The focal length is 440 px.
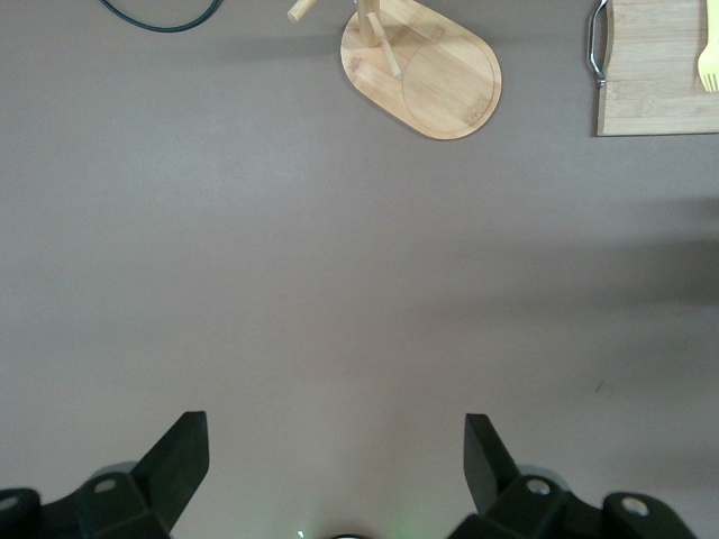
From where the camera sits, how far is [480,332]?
24.76 inches

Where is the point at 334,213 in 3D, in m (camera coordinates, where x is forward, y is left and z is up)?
(0.606, 0.040, 0.084)

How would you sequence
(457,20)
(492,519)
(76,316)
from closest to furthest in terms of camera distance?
1. (492,519)
2. (457,20)
3. (76,316)

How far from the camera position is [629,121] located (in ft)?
1.830

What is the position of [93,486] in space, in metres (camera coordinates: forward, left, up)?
(0.105, 0.065, -0.052)

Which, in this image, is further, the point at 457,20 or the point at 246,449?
the point at 246,449

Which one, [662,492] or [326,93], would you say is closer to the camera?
[326,93]

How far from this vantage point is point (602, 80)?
55.4 cm

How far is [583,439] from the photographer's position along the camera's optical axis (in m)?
0.652

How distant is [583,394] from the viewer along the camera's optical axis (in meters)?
0.640

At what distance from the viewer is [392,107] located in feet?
1.870

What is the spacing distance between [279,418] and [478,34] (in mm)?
607

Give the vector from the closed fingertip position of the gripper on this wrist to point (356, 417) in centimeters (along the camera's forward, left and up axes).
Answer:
(49.3, -0.1, -15.3)

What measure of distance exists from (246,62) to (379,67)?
0.177 metres

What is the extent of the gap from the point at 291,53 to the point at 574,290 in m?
0.506

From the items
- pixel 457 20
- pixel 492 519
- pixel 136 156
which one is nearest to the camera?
pixel 492 519

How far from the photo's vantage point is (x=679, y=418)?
642 millimetres

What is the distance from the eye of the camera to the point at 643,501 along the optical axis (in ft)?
0.312

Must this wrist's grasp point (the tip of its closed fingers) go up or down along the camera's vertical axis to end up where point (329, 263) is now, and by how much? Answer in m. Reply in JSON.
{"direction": "up", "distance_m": 0.078}

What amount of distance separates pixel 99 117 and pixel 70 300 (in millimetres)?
268

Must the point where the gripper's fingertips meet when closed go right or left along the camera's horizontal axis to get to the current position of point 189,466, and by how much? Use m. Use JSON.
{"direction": "left", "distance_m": 0.044}

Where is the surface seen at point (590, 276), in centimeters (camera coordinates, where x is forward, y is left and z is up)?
(61.0, -32.0, -0.3)

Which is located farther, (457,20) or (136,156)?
(136,156)

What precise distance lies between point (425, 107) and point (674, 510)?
2.339ft

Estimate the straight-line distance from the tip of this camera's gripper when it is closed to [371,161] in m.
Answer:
0.480

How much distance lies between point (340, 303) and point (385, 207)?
15.1 centimetres

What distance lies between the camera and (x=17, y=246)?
0.626 m
